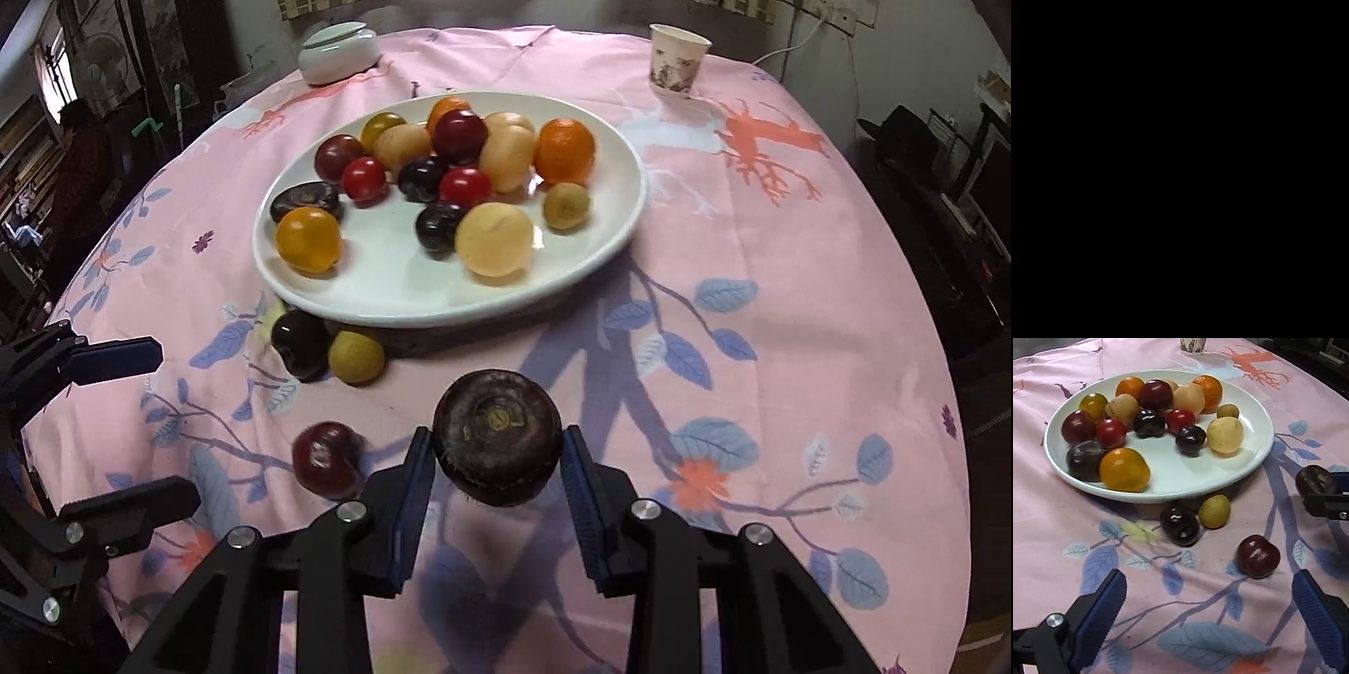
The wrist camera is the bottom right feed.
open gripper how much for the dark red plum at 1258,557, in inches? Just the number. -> 1.3
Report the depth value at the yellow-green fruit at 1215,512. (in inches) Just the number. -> 7.4
